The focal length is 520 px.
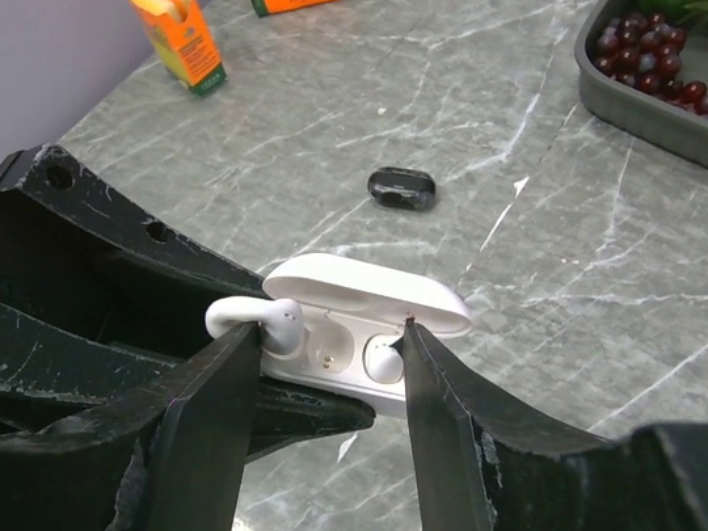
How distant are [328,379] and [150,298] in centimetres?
6.7

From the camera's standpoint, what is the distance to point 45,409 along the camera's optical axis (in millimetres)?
129

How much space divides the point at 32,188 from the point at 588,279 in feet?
1.431

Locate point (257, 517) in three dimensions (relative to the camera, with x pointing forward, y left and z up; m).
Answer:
(0.400, 0.076, -0.198)

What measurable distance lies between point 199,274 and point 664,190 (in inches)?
18.94

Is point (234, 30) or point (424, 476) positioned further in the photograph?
point (234, 30)

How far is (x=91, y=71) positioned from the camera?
2.164 ft

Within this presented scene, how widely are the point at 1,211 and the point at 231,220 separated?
0.395 m

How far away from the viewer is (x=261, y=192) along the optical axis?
550 millimetres

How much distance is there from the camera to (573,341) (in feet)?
1.426

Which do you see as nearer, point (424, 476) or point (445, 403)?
point (445, 403)

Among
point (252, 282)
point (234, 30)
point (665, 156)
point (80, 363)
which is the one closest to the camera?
point (80, 363)

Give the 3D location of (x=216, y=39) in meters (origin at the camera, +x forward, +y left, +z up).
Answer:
(0.676, 0.180, 0.297)

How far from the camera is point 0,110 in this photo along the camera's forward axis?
59.0cm

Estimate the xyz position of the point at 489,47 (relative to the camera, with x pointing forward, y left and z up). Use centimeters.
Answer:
(60.7, -15.9, 25.5)

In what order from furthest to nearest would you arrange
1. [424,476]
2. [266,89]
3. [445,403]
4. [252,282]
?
[266,89] → [252,282] → [424,476] → [445,403]

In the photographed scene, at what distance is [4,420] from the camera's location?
130mm

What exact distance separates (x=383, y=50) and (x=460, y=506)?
2.057 feet

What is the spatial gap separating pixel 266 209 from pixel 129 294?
0.374m

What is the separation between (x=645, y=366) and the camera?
41.8 cm

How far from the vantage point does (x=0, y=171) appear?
149 millimetres

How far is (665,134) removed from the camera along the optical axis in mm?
488

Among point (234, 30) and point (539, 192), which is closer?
point (539, 192)
